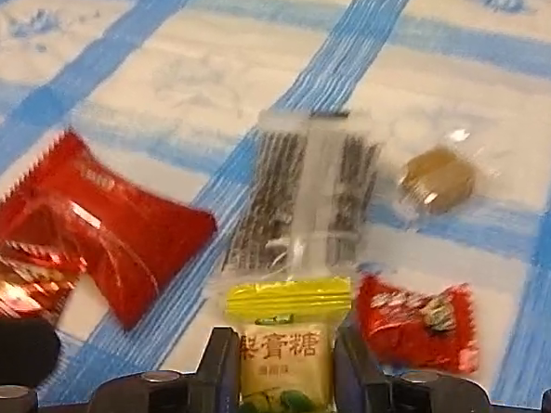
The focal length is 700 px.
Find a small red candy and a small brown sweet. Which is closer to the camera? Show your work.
Small red candy: at (418, 321), depth ≈ 19.2 cm
Small brown sweet: at (437, 179), depth ≈ 24.3 cm
Compare the depths: 19.2 < 24.3
Closer: small red candy
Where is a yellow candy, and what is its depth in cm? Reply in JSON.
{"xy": [285, 362], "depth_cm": 13.5}
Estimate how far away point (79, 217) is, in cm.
21.7
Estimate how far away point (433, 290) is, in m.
0.220
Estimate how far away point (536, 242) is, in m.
0.230
